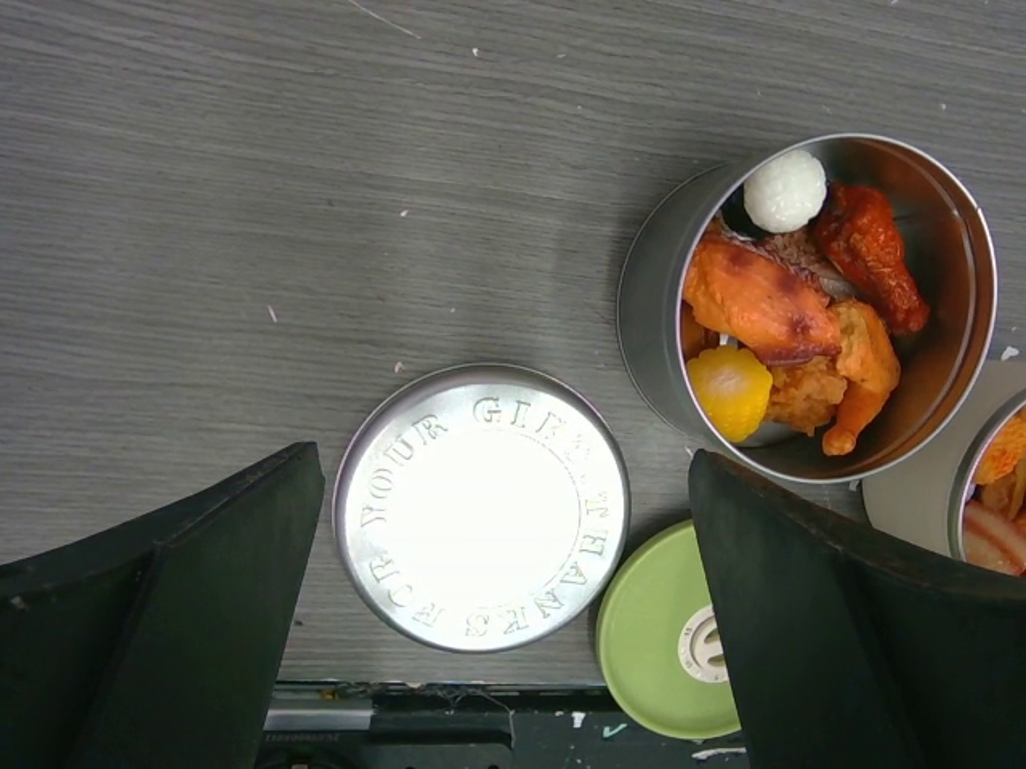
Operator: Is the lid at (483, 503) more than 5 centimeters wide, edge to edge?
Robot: yes
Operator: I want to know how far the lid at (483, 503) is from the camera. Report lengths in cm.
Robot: The lid at (483, 503) sits about 27.6 centimeters away.
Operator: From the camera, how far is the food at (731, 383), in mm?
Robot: Looks like 255 millimeters.
